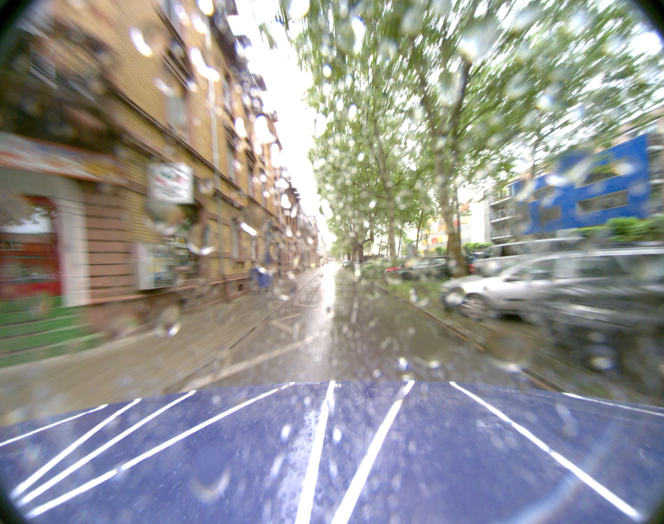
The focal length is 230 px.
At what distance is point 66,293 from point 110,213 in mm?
1950

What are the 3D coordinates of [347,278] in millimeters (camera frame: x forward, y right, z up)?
(13065, 798, -794)

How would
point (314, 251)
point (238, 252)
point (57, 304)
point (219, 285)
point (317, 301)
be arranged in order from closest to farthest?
1. point (57, 304)
2. point (219, 285)
3. point (317, 301)
4. point (238, 252)
5. point (314, 251)

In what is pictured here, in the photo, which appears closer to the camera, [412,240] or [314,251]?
[314,251]

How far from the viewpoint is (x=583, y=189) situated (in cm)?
2375

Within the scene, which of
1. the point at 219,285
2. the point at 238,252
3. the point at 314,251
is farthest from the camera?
the point at 314,251

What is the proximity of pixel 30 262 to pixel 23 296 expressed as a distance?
2287 millimetres

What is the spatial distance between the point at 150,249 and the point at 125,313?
4.63ft

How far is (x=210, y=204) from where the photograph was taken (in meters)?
8.45

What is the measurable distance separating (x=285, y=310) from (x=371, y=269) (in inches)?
386

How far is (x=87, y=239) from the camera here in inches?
173

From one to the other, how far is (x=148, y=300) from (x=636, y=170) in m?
34.1

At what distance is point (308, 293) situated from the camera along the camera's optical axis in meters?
12.6

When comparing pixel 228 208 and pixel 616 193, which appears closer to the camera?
pixel 228 208

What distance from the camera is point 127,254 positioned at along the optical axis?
16.2 ft

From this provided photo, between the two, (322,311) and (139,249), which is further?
(322,311)

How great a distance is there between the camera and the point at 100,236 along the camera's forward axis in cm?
453

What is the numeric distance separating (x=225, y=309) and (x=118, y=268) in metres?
3.86

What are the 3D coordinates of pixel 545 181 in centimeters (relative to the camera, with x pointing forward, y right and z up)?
(2940, 2671, 1052)

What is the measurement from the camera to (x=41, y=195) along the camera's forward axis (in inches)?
183

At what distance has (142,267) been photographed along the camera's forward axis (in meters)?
4.95

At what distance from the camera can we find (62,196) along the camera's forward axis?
4.35 m

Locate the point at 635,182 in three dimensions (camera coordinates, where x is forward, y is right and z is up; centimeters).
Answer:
(1972, 2555, 698)
